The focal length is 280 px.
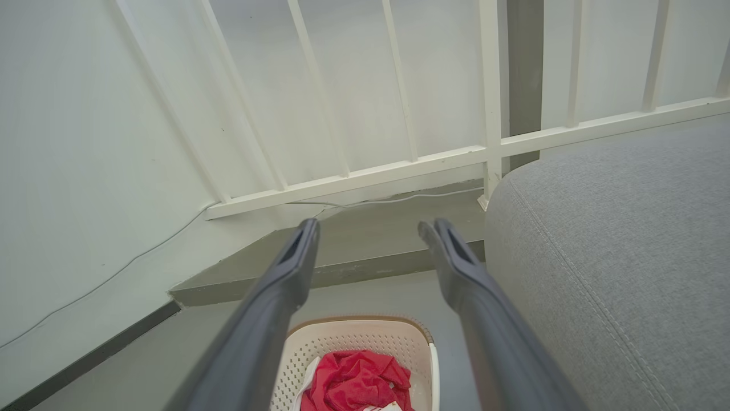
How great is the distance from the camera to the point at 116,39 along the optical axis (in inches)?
25.47

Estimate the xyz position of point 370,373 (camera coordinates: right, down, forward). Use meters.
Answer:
(0.010, 0.282, 0.464)

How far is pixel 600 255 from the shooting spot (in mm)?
259

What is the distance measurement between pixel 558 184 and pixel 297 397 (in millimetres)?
513

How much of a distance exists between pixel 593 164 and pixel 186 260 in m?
1.026

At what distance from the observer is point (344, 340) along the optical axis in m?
0.529

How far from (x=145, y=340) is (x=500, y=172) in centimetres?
113.0

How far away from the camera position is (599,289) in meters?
0.240

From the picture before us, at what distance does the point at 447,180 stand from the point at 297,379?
0.754 m

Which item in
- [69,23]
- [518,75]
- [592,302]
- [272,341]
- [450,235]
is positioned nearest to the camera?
[272,341]

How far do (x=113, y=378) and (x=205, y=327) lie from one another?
0.256m

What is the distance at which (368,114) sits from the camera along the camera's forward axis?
953 mm

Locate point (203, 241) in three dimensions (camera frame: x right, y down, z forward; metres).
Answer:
(-0.517, 0.118, 0.885)

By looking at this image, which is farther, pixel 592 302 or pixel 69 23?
pixel 69 23

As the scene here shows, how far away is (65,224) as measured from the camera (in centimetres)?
65.7

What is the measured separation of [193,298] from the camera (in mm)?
865

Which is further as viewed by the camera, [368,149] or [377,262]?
[368,149]

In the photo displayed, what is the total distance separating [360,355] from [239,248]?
64.1 cm

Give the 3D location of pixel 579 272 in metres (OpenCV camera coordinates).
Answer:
(0.206, 0.065, 0.264)

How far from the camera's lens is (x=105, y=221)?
71.0 cm

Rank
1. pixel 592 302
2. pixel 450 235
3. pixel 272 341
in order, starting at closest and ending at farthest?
1. pixel 272 341
2. pixel 450 235
3. pixel 592 302

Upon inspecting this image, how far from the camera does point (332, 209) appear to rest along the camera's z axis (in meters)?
1.061
